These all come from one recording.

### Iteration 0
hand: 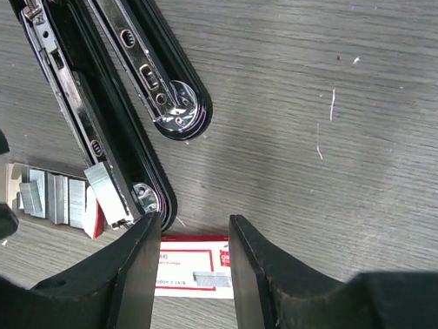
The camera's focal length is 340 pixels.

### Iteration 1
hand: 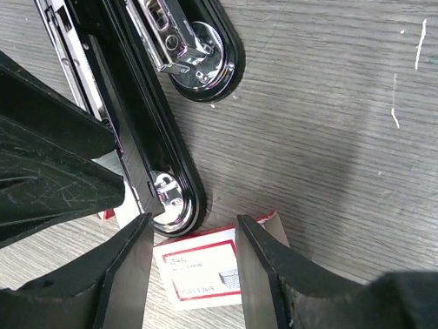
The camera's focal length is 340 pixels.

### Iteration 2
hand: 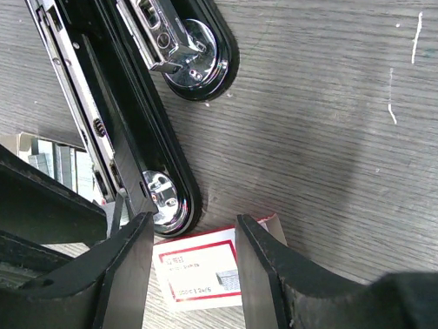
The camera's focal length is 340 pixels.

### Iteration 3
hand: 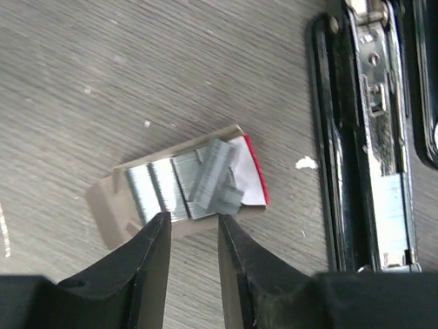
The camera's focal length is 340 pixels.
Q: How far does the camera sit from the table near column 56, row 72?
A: roughly 17.0 centimeters
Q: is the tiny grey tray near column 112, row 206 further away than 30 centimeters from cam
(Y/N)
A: N
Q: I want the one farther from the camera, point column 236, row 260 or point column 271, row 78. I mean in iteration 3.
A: point column 271, row 78
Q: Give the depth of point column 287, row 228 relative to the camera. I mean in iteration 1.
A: roughly 16.1 centimeters
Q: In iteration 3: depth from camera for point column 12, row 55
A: roughly 16.9 centimeters
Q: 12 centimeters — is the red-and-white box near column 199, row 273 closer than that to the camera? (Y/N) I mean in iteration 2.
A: N
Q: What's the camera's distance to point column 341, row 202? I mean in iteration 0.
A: roughly 19.6 centimeters
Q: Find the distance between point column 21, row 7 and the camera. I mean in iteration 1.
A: roughly 20.7 centimeters
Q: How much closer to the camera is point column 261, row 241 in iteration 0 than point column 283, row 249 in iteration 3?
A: 7.5 centimeters
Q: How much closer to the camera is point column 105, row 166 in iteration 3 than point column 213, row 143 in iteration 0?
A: 2.8 centimeters
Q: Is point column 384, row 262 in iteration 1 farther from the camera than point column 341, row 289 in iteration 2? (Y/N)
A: Y
